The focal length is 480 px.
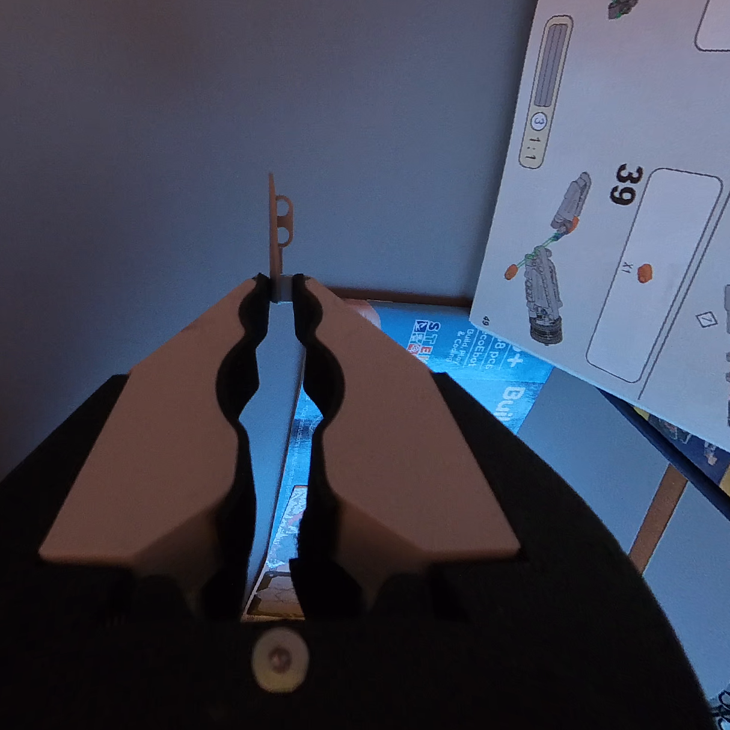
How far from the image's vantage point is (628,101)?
0.154 metres

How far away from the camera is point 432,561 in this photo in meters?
0.068

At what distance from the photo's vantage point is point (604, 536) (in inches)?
2.95

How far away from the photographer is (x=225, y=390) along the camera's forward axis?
91 millimetres

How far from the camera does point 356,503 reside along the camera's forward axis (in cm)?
7.3

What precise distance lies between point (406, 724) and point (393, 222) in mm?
173

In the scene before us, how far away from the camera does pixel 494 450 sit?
0.280 ft

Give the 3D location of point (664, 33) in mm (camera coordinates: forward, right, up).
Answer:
(142, 80, 93)

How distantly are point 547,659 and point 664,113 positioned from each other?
0.152m

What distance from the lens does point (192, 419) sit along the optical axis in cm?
8.2

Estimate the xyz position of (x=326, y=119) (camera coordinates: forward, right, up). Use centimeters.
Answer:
(16.7, -1.6, 8.9)

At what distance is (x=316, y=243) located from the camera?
0.192 m

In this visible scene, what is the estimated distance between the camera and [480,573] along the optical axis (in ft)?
0.223

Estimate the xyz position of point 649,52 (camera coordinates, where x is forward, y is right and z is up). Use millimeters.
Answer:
(146, 78, 90)

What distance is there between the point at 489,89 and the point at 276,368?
0.141m
